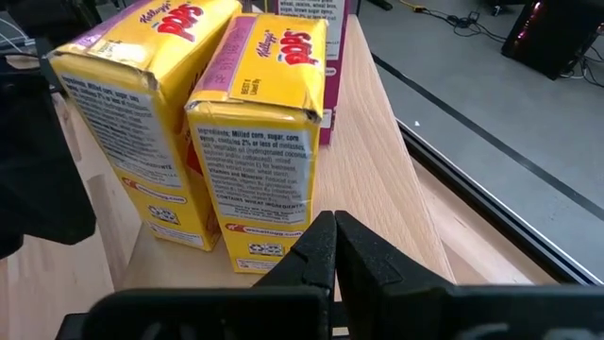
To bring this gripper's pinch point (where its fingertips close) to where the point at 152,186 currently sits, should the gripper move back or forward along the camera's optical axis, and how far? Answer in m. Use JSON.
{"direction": "forward", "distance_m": 0.038}

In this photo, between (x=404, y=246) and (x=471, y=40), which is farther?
(x=471, y=40)

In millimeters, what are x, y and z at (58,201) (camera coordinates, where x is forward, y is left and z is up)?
(124, 102, -13)

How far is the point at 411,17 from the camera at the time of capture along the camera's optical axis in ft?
9.434

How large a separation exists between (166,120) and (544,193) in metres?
1.929

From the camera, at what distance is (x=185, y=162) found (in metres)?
0.131

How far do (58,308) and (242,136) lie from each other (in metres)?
0.339

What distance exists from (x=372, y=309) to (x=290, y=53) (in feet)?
0.284

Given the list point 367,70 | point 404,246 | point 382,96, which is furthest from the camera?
point 367,70

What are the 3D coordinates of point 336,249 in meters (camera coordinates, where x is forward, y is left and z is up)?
(0.084, -0.008, -0.022)

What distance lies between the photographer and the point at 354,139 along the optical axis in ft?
0.864

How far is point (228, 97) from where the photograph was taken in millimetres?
93

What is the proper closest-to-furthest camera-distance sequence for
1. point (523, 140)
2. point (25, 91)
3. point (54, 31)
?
point (25, 91) → point (54, 31) → point (523, 140)

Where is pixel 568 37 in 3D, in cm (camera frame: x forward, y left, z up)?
(210.6, -180.4, 92.2)

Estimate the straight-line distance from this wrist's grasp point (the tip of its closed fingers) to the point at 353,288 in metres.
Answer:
0.033

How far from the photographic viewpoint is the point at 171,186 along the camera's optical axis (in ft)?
0.470

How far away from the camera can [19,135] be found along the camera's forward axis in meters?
0.133

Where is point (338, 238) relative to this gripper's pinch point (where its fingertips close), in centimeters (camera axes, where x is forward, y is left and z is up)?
(-2.2, 0.2, -0.1)

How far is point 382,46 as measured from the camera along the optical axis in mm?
2499

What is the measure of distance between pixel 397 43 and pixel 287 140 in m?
2.763

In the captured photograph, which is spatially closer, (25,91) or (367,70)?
(25,91)

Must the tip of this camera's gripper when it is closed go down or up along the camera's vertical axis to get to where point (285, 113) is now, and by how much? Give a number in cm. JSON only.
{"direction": "up", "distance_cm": 3.5}

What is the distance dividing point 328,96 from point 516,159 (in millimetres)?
1898

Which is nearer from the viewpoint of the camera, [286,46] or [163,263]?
[286,46]

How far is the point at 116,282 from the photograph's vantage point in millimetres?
319

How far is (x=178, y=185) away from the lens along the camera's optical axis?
0.463ft

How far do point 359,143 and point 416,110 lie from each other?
6.095 feet
